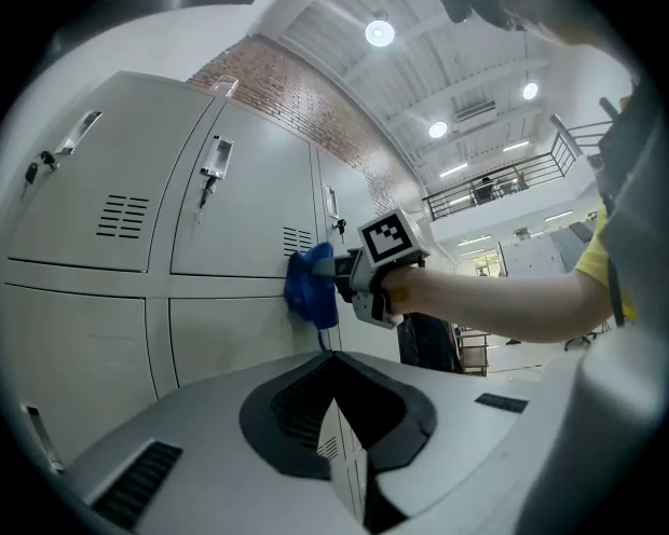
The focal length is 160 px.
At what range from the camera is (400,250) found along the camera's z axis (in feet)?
0.634

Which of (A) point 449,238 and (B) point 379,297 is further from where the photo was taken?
(A) point 449,238

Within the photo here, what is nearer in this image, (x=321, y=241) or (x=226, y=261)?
(x=226, y=261)

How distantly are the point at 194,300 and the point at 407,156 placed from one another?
6.460 metres

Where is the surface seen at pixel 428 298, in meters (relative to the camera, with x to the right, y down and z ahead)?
(0.120, 0.039, 0.188)

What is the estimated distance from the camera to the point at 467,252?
492.1 cm

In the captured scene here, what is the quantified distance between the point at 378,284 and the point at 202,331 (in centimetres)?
24.5

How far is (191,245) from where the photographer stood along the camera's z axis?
0.183 m

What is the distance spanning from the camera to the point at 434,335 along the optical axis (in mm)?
1079

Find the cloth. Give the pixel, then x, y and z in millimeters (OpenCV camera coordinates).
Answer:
(313,283), at (-38, 29, 294)

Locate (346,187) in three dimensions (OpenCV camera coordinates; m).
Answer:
(0.042, -0.275, 0.521)

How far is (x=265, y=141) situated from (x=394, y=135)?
17.304ft

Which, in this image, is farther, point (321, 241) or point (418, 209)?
point (418, 209)

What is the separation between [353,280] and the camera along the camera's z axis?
0.747 feet

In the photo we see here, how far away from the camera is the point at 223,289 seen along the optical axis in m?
0.204

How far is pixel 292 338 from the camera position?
10.35 inches

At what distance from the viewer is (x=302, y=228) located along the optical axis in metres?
0.339

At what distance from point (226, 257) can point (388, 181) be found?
9.050 ft
